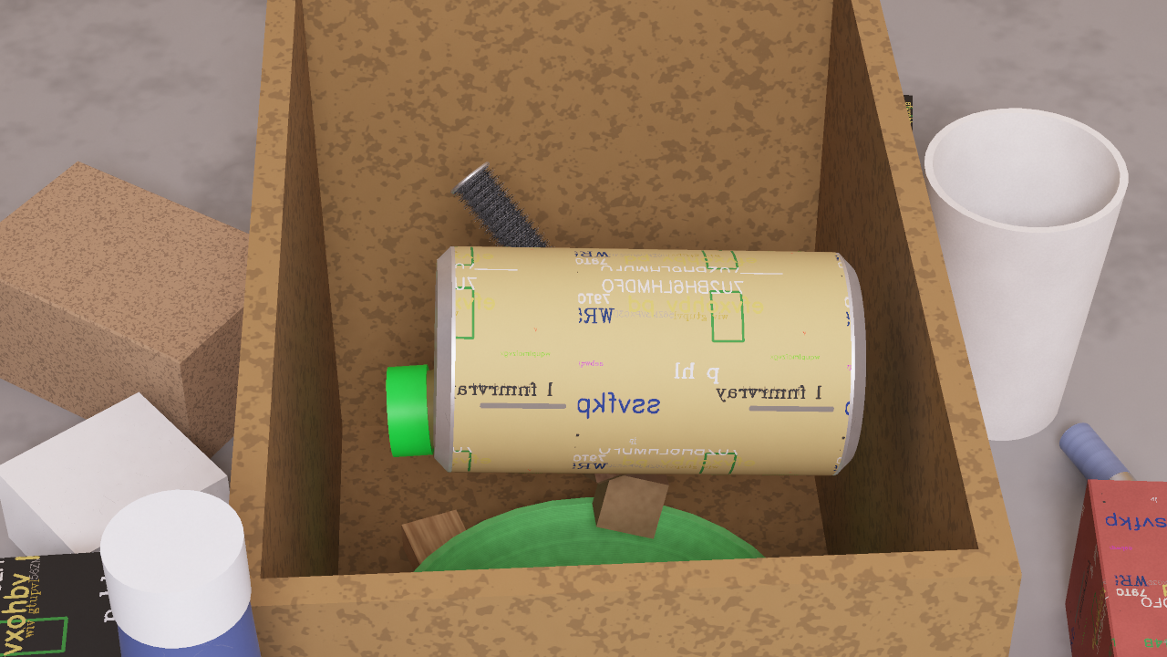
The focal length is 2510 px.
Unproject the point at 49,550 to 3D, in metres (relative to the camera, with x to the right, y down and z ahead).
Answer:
(-0.194, 0.081, 0.909)

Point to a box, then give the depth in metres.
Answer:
[123,303], 0.955 metres

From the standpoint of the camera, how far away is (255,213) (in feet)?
2.418

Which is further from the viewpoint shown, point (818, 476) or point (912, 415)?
point (818, 476)

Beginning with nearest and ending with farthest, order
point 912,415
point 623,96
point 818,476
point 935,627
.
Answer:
1. point 935,627
2. point 912,415
3. point 623,96
4. point 818,476

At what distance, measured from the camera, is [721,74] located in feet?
2.885

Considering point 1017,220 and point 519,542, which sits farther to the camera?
point 1017,220

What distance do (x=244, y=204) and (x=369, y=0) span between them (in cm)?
25.8

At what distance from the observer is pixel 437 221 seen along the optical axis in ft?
3.007

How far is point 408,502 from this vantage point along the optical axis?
37.47 inches

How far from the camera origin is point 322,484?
2.821 feet

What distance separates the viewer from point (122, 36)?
1187 millimetres

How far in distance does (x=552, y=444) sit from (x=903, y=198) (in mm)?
129

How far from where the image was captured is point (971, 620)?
0.639 meters

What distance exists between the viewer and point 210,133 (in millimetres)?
1130

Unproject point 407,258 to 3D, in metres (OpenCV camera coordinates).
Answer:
(-0.065, -0.026, 0.928)

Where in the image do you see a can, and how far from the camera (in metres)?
[647, 361], 0.705 metres

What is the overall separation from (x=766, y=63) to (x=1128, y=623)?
22.8 centimetres

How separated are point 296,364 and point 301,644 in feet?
0.506
